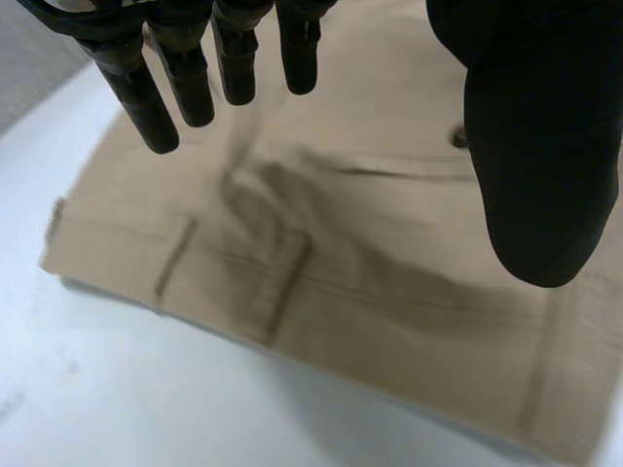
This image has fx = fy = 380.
What distance is point column 100, row 275 from the camera at?
A) 177 millimeters
B) 115 millimeters
C) 273 millimeters
=> C
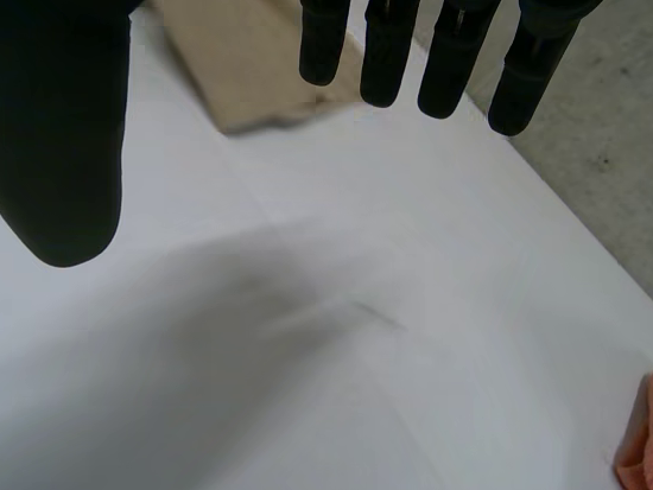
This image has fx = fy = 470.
What distance is point column 583, row 287 from the camera at?
A) 253 millimeters
B) 521 millimeters
=> B
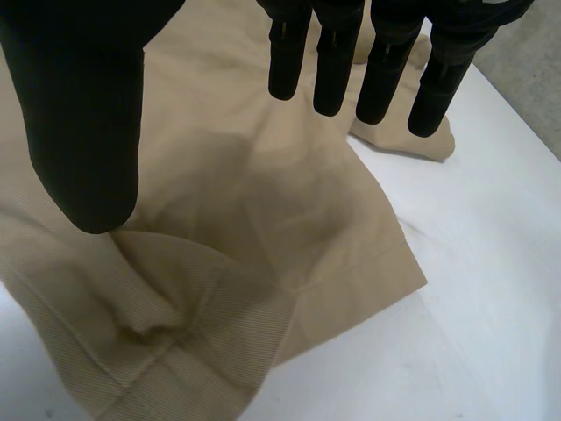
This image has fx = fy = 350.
What distance is point column 286, row 214 from the camera at?
A) 241 millimeters
B) 430 millimeters
=> A
